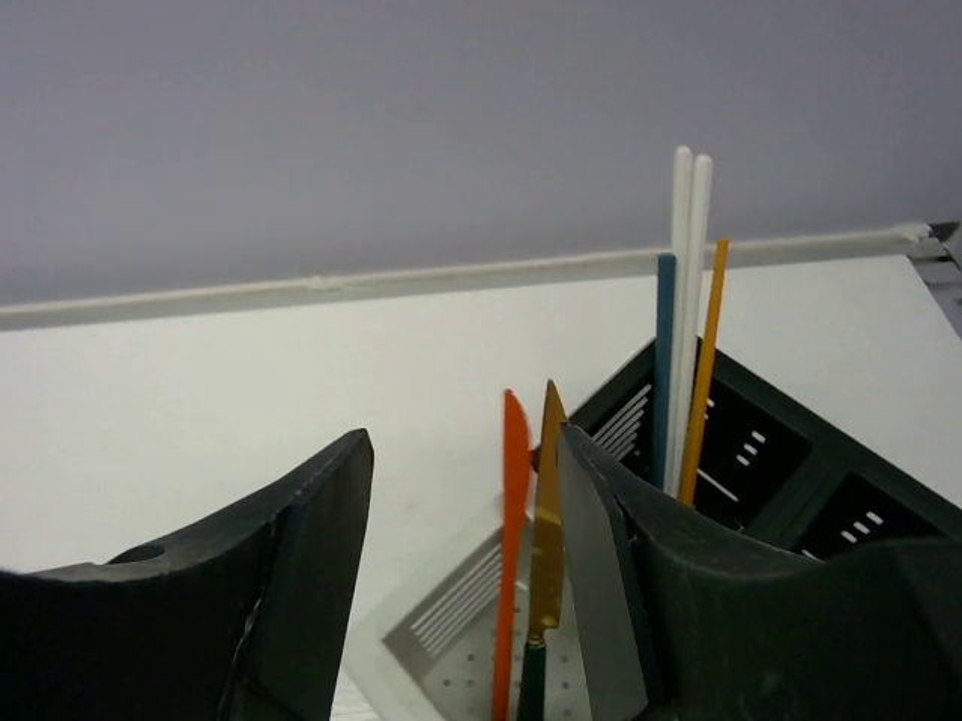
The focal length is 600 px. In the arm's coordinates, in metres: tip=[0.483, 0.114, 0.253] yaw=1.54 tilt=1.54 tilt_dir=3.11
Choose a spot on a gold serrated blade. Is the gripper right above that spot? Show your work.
Gold serrated blade: at (546, 544)
Where the gripper would land: (493, 590)
Offset right in the picture ~ 0.023 m
Offset up in the picture ~ 0.011 m
Picture right, in the arm's axes = (cos(yaw), sin(yaw)) = (cos(1.54), sin(1.54)) = (0.031, 1.000)
Picture up, in the arm's axes = (-sin(yaw), cos(yaw)) = (-1.000, 0.031)
Move = offset right * picture right + offset up * picture up = 0.023 * (0.031, 1.000) + 0.011 * (-1.000, 0.031) = (-0.010, 0.023) m
New position = tip + move = (0.483, 0.114) + (-0.010, 0.023) = (0.473, 0.137) m
Distance to move = sqrt((-0.010)**2 + 0.023**2) = 0.025 m
Lined up (within 0.02 m)? 0.025 >= 0.02, so no
